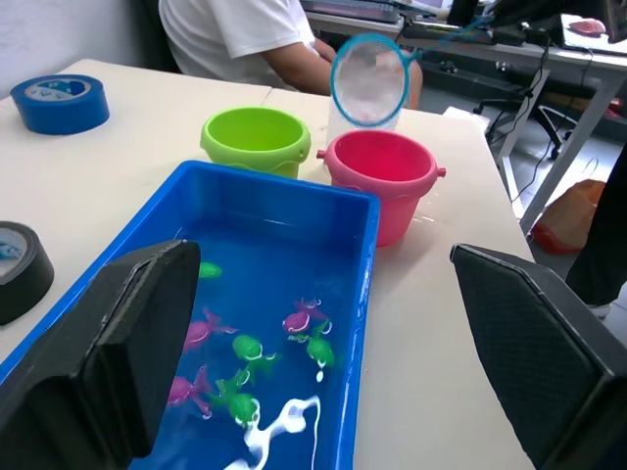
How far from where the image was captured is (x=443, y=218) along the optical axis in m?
0.474

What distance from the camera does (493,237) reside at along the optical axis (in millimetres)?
453

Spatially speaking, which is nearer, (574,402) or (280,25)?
(574,402)

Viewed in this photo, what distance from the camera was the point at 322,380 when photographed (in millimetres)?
277

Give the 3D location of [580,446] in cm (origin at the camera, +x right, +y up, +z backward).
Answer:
(4.4, -3.5, -6.2)

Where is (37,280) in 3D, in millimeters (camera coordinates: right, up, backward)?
(-231, -39, -319)

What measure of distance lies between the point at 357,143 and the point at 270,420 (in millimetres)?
296

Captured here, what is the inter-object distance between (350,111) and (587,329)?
40.2cm

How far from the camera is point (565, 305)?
0.066 m

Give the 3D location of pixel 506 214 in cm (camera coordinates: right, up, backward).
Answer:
(24.8, 2.4, -49.0)

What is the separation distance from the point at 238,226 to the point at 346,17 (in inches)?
39.55

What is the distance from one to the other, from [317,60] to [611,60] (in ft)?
2.761

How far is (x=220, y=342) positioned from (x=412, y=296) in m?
0.185

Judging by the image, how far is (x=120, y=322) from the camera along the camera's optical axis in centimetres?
6.1

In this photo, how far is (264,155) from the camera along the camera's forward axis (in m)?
0.376

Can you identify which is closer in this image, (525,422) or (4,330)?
(525,422)

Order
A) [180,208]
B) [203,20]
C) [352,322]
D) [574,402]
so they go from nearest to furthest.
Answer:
[574,402], [352,322], [180,208], [203,20]

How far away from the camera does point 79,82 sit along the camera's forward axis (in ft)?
1.931

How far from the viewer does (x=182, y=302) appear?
0.283ft

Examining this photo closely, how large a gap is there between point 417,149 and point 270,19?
0.614 meters

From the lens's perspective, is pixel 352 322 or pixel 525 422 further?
pixel 352 322

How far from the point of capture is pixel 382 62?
1.329ft

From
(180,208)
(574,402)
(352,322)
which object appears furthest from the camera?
(180,208)
